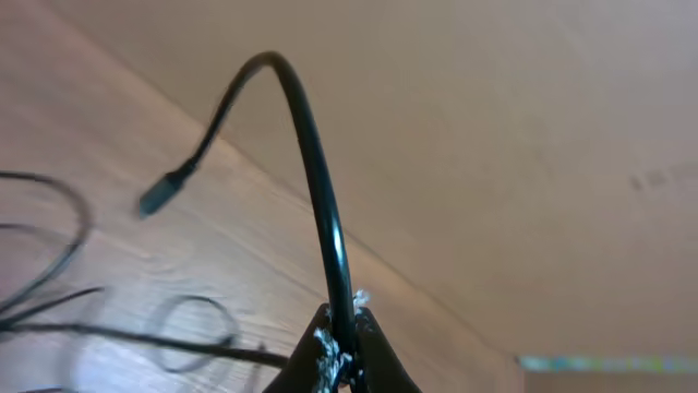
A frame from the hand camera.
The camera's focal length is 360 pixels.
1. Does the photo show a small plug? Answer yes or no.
yes
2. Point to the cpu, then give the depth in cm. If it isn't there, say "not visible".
not visible
